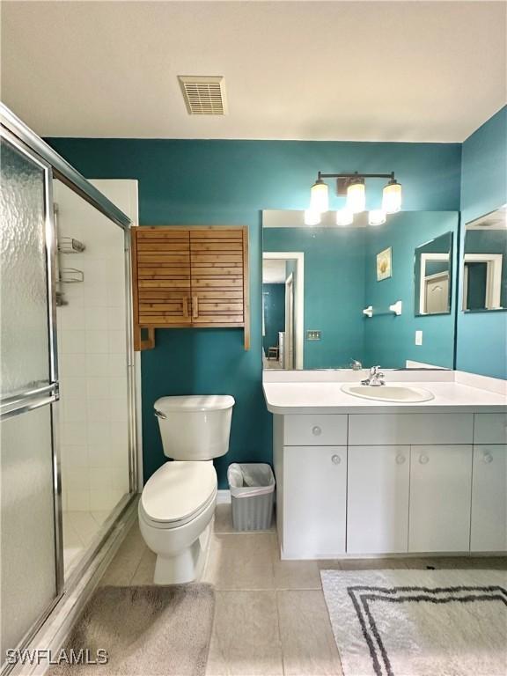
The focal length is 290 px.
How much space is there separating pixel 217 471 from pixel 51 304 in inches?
55.1

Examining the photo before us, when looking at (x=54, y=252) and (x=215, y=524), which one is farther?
(x=215, y=524)

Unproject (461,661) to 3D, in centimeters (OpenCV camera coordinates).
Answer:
(74, 115, 102)

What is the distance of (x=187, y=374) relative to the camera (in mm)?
1883

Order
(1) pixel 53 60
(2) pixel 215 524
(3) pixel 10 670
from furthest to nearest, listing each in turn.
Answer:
(2) pixel 215 524, (1) pixel 53 60, (3) pixel 10 670

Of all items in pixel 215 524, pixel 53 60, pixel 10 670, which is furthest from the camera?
pixel 215 524

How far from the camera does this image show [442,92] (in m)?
1.45

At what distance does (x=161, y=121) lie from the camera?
1.64m

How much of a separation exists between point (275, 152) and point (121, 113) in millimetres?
895

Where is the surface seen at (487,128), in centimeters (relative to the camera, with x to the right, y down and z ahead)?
(134, -120, 165)

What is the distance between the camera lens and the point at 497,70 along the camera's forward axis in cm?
132

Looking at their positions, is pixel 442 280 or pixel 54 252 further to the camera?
pixel 442 280

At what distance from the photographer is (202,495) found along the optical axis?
1.32m

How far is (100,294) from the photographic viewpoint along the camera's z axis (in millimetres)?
1860

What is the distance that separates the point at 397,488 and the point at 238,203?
1827 millimetres

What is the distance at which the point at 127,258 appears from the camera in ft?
6.13

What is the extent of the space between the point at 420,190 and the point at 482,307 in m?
0.84

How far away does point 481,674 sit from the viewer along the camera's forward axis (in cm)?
99

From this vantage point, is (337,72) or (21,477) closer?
(21,477)

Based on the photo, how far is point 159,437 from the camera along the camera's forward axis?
1.91 m

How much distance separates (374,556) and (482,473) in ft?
2.21

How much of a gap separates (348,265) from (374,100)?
0.84m

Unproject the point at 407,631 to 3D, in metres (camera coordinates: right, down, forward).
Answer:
(0.60, 1.14, 1.12)
